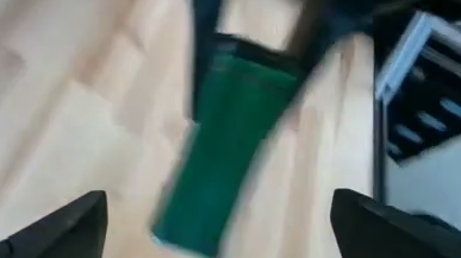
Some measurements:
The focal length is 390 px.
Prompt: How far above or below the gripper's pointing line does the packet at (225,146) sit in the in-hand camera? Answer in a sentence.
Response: Seen from the wrist camera, the packet at (225,146) sits off the gripper axis vertically, at 0.4 centimetres up.

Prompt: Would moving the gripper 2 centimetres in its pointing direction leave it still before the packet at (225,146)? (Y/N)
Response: Y

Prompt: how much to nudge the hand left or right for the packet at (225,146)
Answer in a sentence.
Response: The sideways correction needed to align the end effector with the packet at (225,146) is 0.4 centimetres right.

